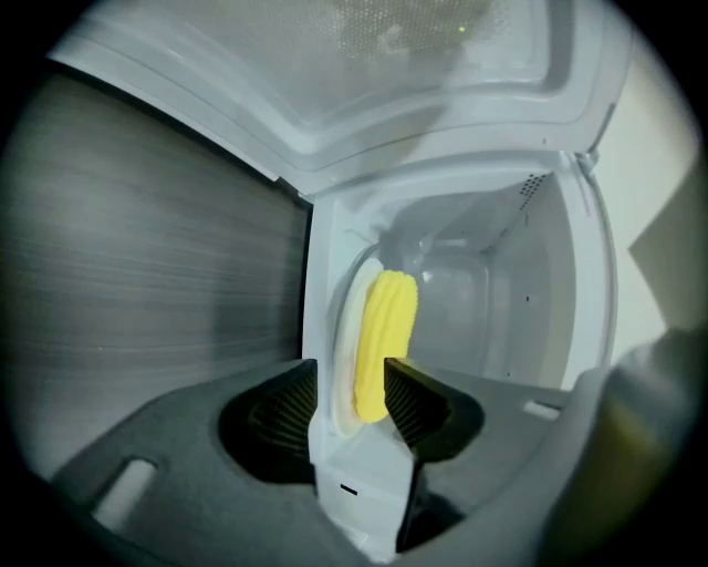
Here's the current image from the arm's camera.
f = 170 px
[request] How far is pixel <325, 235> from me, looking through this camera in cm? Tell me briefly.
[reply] It's roughly 15.0 centimetres from the lens.
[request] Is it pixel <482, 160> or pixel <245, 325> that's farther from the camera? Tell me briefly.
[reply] It's pixel <245, 325>.
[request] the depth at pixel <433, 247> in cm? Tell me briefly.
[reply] About 30.4 centimetres from the camera.
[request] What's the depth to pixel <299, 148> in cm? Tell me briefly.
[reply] Depth: 10.1 centimetres.
